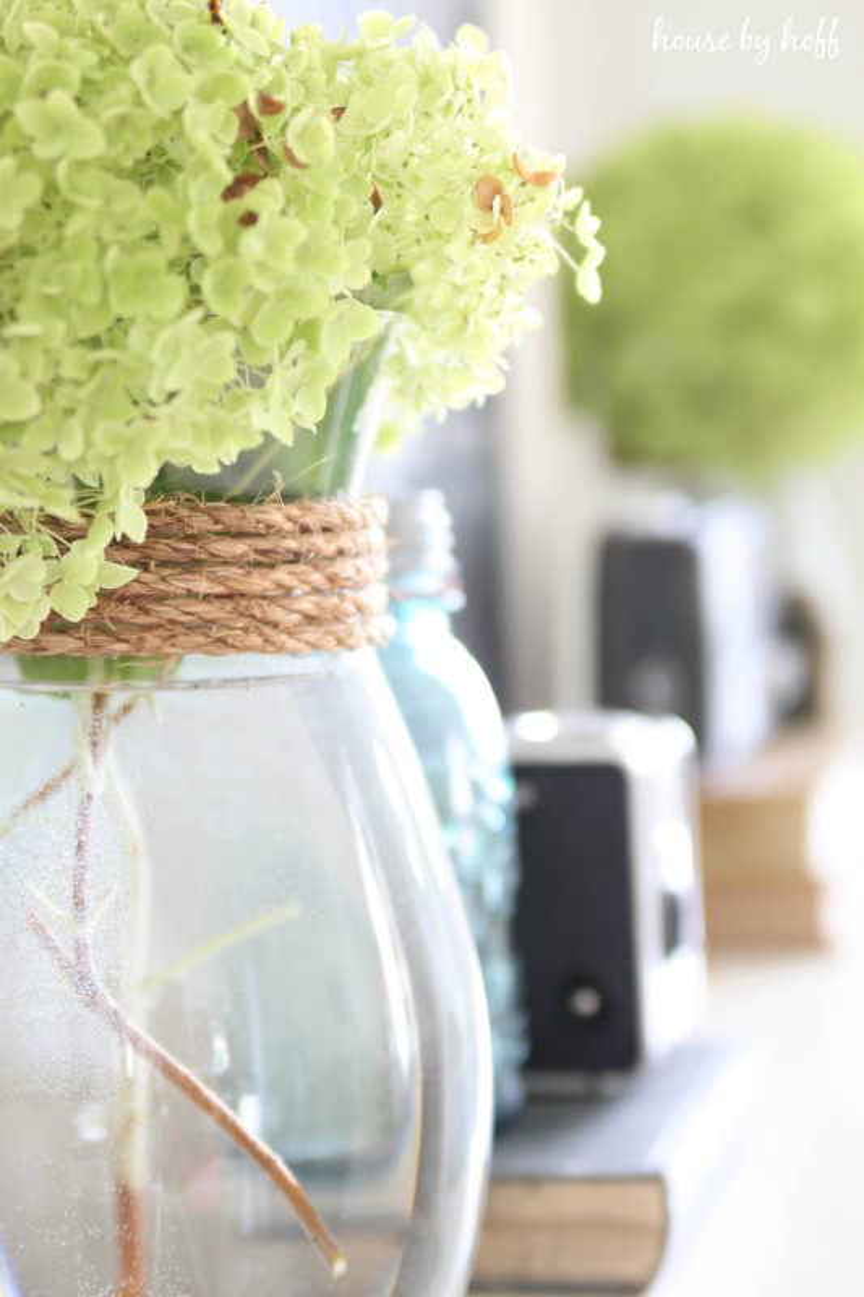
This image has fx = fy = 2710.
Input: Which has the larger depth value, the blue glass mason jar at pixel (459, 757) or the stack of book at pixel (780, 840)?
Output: The stack of book
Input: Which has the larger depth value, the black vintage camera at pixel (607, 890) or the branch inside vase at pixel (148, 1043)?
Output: The black vintage camera
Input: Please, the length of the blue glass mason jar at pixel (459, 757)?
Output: ~16.9cm
